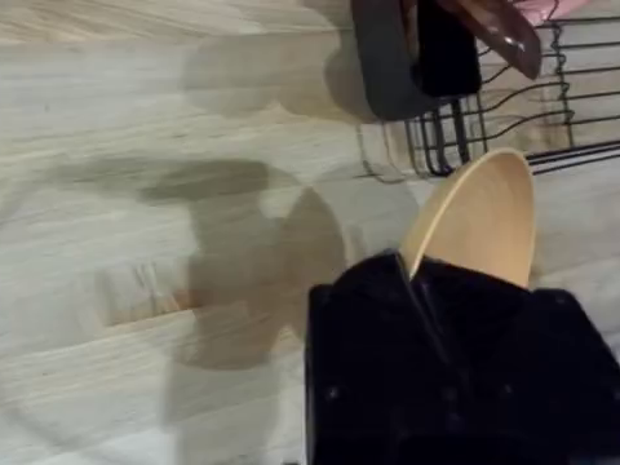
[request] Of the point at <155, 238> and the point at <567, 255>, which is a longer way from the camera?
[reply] The point at <567, 255>, it's more distant.
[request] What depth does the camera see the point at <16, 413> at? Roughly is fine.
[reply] Roughly 35 centimeters from the viewpoint.
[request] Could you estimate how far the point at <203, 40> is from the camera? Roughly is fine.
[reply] Roughly 41 centimeters from the viewpoint.
